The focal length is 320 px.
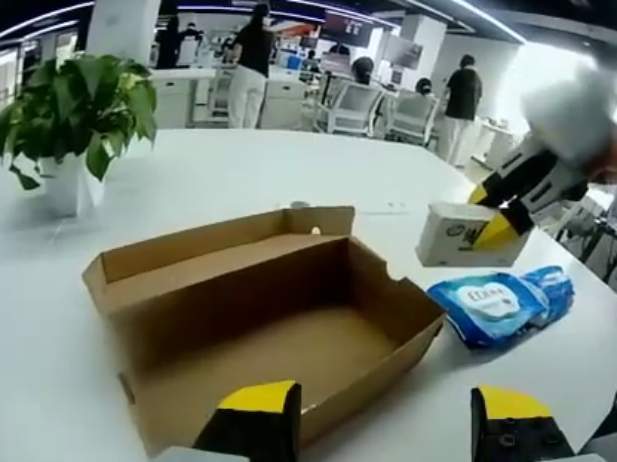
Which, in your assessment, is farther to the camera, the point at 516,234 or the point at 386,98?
the point at 386,98

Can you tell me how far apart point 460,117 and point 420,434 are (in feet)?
11.253

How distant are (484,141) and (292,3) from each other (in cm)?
456.0

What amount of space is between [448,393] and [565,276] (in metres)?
0.340

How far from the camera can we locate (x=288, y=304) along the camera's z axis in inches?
14.54

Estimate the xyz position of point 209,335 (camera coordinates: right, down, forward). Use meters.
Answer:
(-0.111, 0.109, 0.313)

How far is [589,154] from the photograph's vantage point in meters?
0.177

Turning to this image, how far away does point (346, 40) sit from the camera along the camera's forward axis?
9.436 feet

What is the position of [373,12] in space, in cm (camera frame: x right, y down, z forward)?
(102.2, -454.7, 523.5)

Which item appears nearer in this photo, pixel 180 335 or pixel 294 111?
pixel 180 335

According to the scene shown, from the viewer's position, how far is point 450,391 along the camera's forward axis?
0.291 meters

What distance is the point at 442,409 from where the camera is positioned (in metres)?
0.271

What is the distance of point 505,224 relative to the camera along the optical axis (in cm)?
24.6

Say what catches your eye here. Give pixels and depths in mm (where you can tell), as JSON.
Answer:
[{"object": "blue wipes pack", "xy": [499, 302], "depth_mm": 370}, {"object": "brown shoe box", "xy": [269, 354], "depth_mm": 318}, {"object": "potted plant", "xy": [61, 125]}]

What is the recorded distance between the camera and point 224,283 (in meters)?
0.298

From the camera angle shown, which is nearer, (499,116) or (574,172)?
(574,172)

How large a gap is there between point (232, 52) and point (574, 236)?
10.583 ft

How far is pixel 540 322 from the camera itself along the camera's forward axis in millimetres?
377
